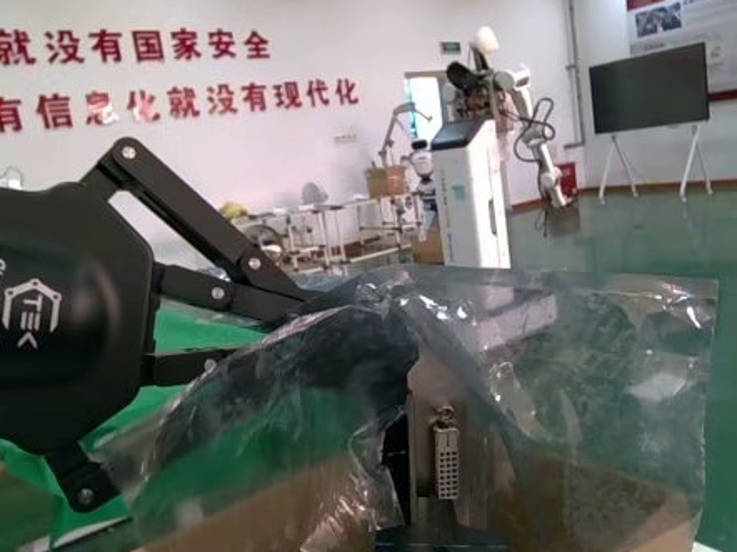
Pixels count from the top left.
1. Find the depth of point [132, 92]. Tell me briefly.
5.44 meters or so.
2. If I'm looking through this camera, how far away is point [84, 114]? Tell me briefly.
About 5.29 meters.
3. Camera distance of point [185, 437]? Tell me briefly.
0.18 meters or so.
